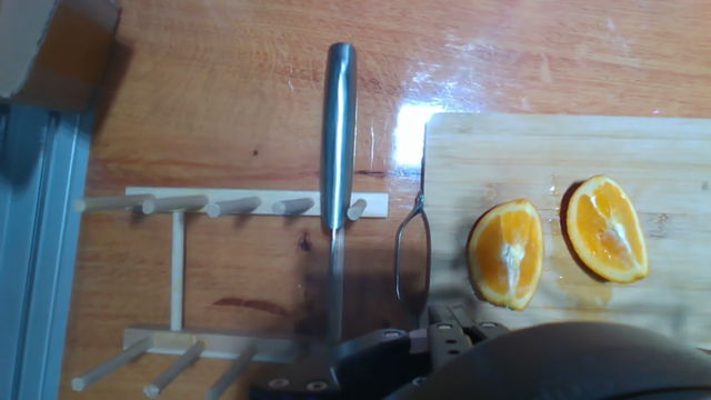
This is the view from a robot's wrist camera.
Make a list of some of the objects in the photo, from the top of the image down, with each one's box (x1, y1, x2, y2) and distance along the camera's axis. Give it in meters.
- cardboard box: [0, 0, 120, 112], 0.358 m
- knife with metal handle: [320, 43, 357, 346], 0.371 m
- wooden cutting board: [423, 113, 711, 348], 0.391 m
- orange wedge: [565, 176, 649, 283], 0.359 m
- orange wedge: [467, 199, 544, 310], 0.359 m

